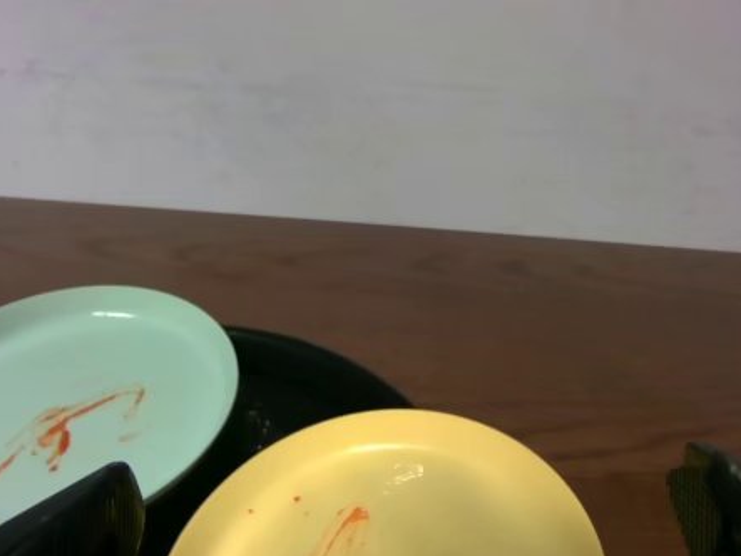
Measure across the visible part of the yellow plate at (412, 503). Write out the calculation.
Actual size ≈ 17.9 cm
Edges: (201, 505), (582, 505)
Size in the image = 582 - 201 = 381 px
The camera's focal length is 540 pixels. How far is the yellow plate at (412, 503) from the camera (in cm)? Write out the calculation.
Depth = focal length * actual size / size in the image = 540 * 17.9 / 381 = 25.4 cm
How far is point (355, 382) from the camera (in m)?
0.352
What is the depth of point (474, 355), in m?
0.417
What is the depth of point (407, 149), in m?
0.576
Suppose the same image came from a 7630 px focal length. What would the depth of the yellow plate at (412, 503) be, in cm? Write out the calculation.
Depth = focal length * actual size / size in the image = 7630 * 17.9 / 381 = 358.5 cm
